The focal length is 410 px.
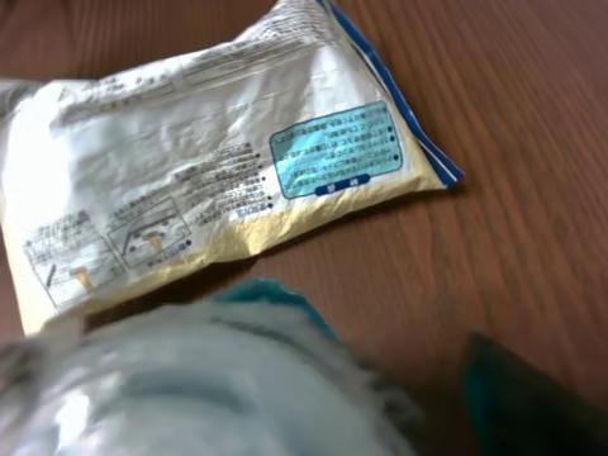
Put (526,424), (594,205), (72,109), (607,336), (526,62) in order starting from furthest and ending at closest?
1. (526,62)
2. (594,205)
3. (607,336)
4. (72,109)
5. (526,424)

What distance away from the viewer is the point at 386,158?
191 mm

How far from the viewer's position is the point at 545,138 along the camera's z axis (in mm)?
228

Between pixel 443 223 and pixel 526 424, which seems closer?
pixel 526 424

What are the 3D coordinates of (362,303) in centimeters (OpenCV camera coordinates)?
(2.8, 3.6, 19.8)

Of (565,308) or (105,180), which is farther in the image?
(565,308)

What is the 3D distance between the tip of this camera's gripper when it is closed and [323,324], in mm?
99

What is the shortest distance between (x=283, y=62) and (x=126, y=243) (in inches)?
3.84

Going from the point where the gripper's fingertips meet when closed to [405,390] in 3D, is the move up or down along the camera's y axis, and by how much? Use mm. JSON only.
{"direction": "down", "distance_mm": 37}

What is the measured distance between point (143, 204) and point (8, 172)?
5.0 cm

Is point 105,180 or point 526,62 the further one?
point 526,62

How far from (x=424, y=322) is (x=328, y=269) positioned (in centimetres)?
5.2

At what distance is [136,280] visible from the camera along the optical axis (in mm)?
177

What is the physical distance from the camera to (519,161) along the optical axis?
0.223 m

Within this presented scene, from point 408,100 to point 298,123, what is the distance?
0.099 metres

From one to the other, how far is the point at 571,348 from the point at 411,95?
159 millimetres

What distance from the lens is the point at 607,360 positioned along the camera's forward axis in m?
0.178

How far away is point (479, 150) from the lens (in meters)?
0.228

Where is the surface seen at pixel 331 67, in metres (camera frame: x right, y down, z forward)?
(0.012, -0.068, 0.174)

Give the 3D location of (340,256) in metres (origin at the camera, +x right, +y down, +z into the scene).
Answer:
(0.018, 0.014, 0.210)

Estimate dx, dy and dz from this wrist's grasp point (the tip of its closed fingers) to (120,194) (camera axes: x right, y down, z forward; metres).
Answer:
(-0.072, -0.048, 0.067)

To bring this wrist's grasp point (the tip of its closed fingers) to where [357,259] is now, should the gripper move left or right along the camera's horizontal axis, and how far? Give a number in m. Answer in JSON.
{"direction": "right", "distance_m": 0.028}

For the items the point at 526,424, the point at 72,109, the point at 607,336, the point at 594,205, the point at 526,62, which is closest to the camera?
the point at 526,424

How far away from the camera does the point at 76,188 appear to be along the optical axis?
0.503 ft

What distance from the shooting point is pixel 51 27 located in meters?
0.309

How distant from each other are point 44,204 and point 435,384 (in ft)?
0.576

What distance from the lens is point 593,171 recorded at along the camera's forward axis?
8.53 inches
